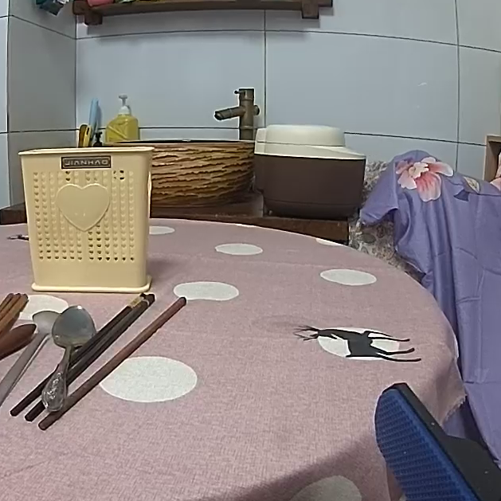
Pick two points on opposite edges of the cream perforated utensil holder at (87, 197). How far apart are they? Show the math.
True span: about 13.3 cm
Edge pixels: (27, 219), (148, 219)
Span in the image = 148 - 27 = 121 px
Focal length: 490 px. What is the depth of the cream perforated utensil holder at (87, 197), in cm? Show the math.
Depth = focal length * true span / span in the image = 490 * 13.3 / 121 = 53.9 cm
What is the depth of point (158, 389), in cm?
33.5
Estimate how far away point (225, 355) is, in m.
0.388
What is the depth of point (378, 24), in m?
1.249
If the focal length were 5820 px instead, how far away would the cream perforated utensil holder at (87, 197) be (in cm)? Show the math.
Depth = focal length * true span / span in the image = 5820 * 13.3 / 121 = 639.7 cm
